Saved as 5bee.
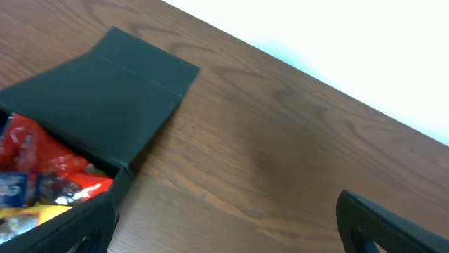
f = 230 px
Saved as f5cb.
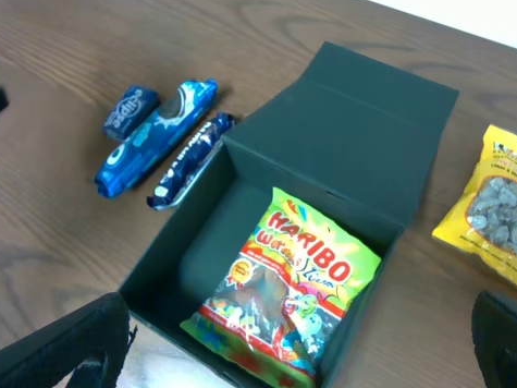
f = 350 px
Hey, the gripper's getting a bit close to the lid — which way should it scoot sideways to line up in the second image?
right
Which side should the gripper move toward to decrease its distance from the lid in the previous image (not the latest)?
left
